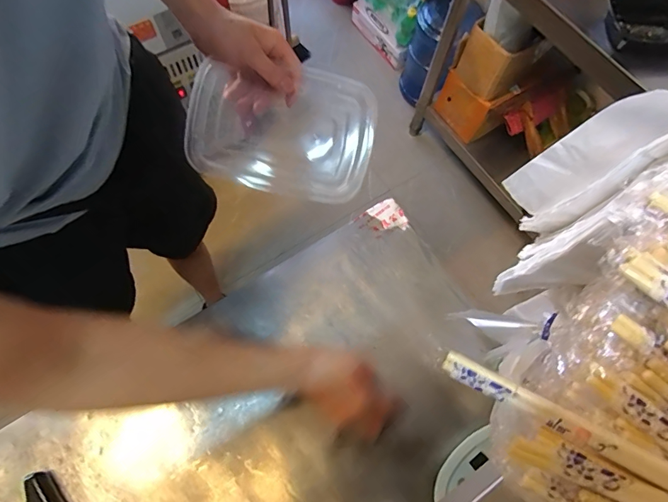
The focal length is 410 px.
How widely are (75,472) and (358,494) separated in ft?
1.15

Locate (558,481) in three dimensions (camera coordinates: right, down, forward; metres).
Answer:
(0.110, 0.113, 0.199)

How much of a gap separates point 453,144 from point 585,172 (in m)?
1.16

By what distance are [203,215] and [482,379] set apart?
780mm

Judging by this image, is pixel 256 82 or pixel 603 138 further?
pixel 256 82

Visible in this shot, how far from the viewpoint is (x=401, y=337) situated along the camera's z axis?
0.58 meters

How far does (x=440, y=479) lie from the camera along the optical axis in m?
0.50

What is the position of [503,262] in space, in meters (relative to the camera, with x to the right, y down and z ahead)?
(0.586, 0.040, 1.404)

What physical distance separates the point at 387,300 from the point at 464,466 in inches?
9.02

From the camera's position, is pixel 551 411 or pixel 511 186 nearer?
pixel 551 411

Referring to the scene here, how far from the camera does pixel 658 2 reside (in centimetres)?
80.5

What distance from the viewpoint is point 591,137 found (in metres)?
0.30

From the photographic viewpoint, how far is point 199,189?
0.87 m

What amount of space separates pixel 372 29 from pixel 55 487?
1.76 metres

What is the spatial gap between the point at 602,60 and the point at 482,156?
56.0cm

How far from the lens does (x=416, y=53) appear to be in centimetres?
145.3

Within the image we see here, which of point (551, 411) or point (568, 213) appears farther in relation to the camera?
point (568, 213)

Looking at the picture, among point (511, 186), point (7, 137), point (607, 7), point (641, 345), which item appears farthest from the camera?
point (607, 7)

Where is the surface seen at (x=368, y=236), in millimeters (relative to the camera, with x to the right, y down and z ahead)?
(53, -23, 629)

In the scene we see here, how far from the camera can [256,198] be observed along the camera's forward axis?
136.3 centimetres

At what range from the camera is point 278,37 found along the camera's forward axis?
44.4 centimetres

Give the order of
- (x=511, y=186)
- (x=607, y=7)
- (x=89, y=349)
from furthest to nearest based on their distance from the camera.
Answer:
1. (x=607, y=7)
2. (x=511, y=186)
3. (x=89, y=349)

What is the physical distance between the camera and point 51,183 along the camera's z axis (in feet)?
1.30
